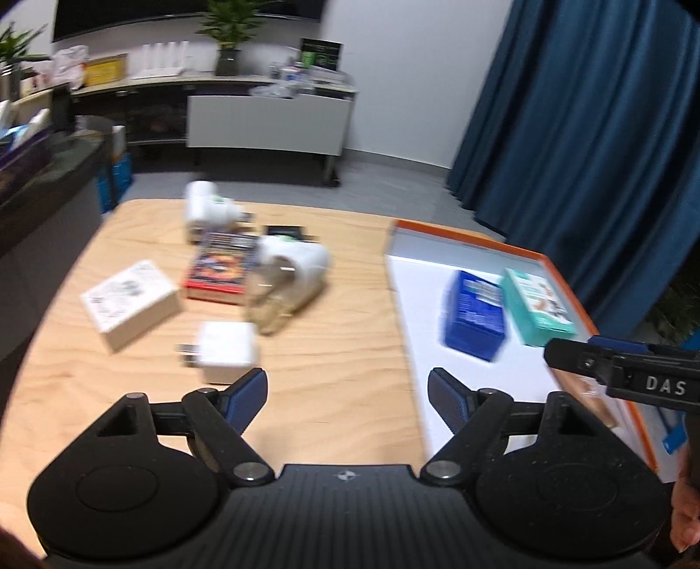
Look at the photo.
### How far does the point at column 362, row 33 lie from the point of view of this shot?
roughly 1.21 m

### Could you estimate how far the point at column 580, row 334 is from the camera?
roughly 0.31 m

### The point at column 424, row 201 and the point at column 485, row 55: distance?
roughly 0.95 m

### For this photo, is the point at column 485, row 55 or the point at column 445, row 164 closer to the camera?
the point at column 485, row 55

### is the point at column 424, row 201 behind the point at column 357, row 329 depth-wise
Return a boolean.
true

